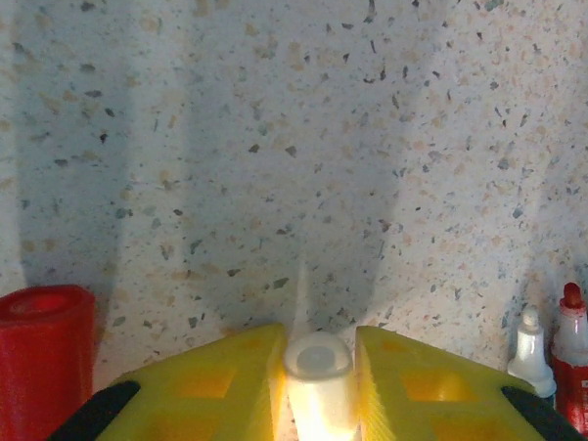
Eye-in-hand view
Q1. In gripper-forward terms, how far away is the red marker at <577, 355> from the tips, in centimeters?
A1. 2.1cm.

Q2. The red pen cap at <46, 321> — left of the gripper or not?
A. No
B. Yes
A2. B.

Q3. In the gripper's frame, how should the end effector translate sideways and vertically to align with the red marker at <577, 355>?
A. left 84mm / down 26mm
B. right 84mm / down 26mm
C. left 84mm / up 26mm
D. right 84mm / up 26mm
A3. B.

